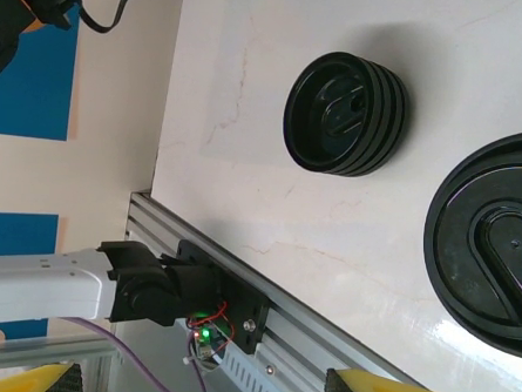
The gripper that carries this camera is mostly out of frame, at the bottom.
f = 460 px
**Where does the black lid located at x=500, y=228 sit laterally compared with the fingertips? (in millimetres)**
117 mm right.

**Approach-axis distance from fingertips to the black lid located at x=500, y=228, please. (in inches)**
About 3.6 in.

